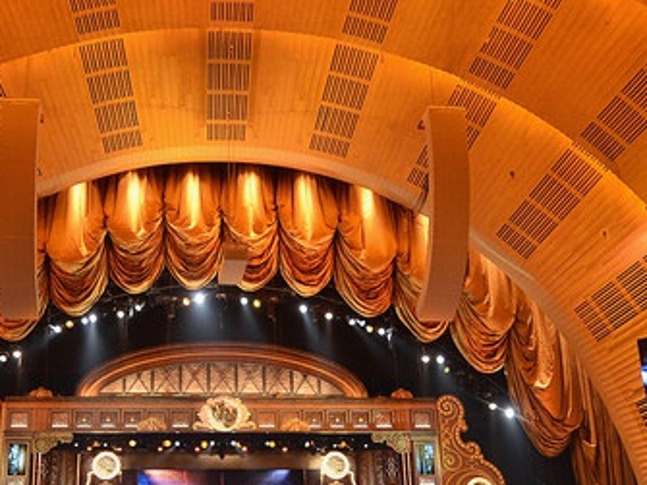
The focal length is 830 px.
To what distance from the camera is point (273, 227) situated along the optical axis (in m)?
19.3

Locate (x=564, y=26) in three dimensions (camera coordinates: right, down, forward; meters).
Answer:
(3.75, -3.40, 13.93)

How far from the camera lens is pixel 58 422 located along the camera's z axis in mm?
21825

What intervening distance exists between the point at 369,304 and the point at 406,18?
756 cm

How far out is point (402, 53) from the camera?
14.9 meters

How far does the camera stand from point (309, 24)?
48.0 feet

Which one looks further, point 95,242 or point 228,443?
point 228,443

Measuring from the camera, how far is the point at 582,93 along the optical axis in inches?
570

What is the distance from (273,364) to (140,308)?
4.16 meters

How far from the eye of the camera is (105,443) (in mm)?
21528

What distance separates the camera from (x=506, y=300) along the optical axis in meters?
20.0

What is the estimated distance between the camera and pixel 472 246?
1903 cm

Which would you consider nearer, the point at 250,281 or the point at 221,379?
the point at 250,281

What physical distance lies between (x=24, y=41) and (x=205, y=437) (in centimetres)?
1176

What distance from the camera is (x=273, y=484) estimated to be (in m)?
22.4

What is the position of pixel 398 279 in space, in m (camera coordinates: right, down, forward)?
(1.69, 0.92, 19.95)

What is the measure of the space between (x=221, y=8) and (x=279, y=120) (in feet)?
12.8

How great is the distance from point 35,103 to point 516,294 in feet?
42.2

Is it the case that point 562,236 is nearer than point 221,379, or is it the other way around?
point 562,236

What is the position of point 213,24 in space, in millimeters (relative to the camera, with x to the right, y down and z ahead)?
(-1987, -3775, 14541)

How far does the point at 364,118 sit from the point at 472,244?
387 cm
